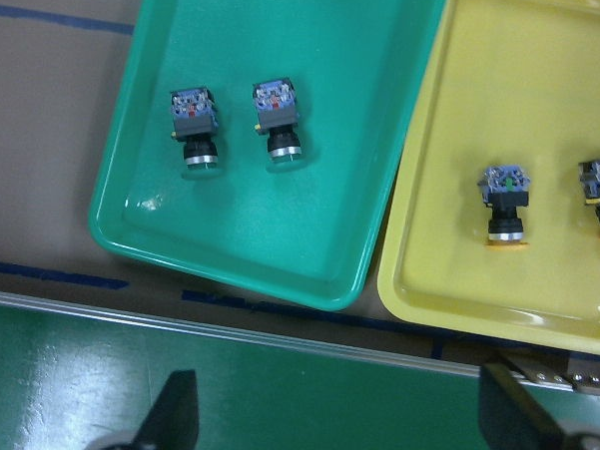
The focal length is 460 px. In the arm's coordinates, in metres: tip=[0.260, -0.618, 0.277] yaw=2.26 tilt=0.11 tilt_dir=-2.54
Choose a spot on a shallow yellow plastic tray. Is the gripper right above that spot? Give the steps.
Shallow yellow plastic tray: at (519, 90)
Spot straight below the gripper: (312, 273)
Error right in the image ≈ 0.193 m
Error up in the image ≈ 0.164 m
Image right, in the arm's axes = (cos(yaw), sin(yaw)) = (cos(2.26), sin(2.26)) = (-0.636, 0.772)
Image up, in the arm's axes = (-sin(yaw), cos(yaw)) = (-0.772, -0.636)
Move = error right · image right + error up · image up = 0.193 · (-0.636, 0.772) + 0.164 · (-0.772, -0.636) = (-0.249, 0.045) m
Target = tip + move = (0.260, -0.618) + (-0.249, 0.045) = (0.011, -0.573) m
Length of the move = √((-0.249)² + 0.045²) = 0.253 m
Lined up (within 0.02 m)? 0.253 ≥ 0.02, so no
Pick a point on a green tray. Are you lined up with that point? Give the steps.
Green tray: at (291, 234)
Spot straight below the gripper: (312, 273)
Error right in the image ≈ -0.019 m
Error up in the image ≈ 0.035 m
Image right, in the arm's axes = (cos(yaw), sin(yaw)) = (cos(2.26), sin(2.26)) = (-0.636, 0.772)
Image up, in the arm's axes = (-sin(yaw), cos(yaw)) = (-0.772, -0.636)
Move = error right · image right + error up · image up = -0.019 · (-0.636, 0.772) + 0.035 · (-0.772, -0.636) = (-0.015, -0.037) m
Target = tip + move = (0.260, -0.618) + (-0.015, -0.037) = (0.245, -0.655) m
Length of the move = √((-0.015)² + (-0.037)²) = 0.040 m
Lined up (within 0.02 m)? 0.040 ≥ 0.02, so no
